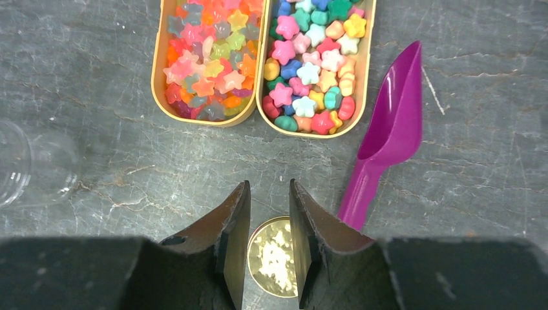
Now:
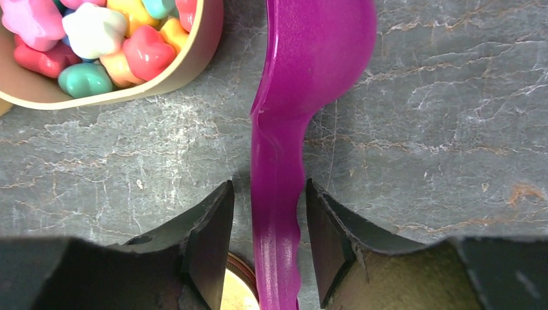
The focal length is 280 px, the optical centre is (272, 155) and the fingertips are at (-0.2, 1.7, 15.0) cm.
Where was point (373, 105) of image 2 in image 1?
[407, 173]
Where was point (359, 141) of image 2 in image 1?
[396, 188]
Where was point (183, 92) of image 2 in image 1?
[320, 141]
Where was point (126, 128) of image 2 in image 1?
[286, 148]
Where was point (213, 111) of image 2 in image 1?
[331, 153]
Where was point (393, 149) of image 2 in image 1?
[412, 196]
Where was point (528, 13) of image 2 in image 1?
[481, 152]
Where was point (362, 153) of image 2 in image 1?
[397, 194]
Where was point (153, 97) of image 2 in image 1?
[305, 138]
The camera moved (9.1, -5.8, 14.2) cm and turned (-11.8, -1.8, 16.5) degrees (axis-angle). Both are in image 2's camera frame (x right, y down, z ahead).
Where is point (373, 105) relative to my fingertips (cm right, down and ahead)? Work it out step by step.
Match in image 1: (407, 173)
Lens distortion: small
Corrected for the turn = (407, 173) rotated by (11.8, 1.8, -16.5) degrees = (412, 73)
Disparity in x = 412 - 373 = 39 px
Pixels from centre = 412 - 272 = 140 px
Depth = (focal length * move right - pixels from centre * move ahead) / disparity = (280 * 9.1 - 140 * 14.2) / 39 = (2548 - 1988) / 39 = 560 / 39 = 14.4 cm
Right of the camera = (x - centre x) * depth / focal length = (373 - 272) * 14.4 / 280 = 5.2 cm
Down from the camera = (y - centre y) * depth / focal length = (105 - 155) * 14.4 / 280 = -2.6 cm
Offset = (right, down, depth) - fingertips = (5.2, -2.6, 14.4) - (-0.2, 1.7, 15.0) = (5.4, -4.3, -0.6) cm
Would closing now pinch that exact spot? no
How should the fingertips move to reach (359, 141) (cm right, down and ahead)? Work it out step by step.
Match in image 1: (396, 188)
Lens distortion: small
Corrected for the turn = (396, 188) rotated by (11.8, 1.8, -16.5) degrees = (404, 92)
Disparity in y = 92 - 141 = -49 px
Pixels from centre = 92 - 155 = -63 px
Depth = (focal length * move down - pixels from centre * move ahead) / disparity = (280 * (-5.8) - (-63) * 14.2) / (-49) = (-1624 - (-894.6)) / (-49) = -729.4 / (-49) = 14.9 cm
Right of the camera = (x - centre x) * depth / focal length = (359 - 272) * 14.9 / 280 = 4.6 cm
Down from the camera = (y - centre y) * depth / focal length = (141 - 155) * 14.9 / 280 = -0.7 cm
Offset = (right, down, depth) - fingertips = (4.6, -0.7, 14.9) - (-0.2, 1.7, 15.0) = (4.8, -2.4, -0.1) cm
Would closing now pinch that exact spot? no
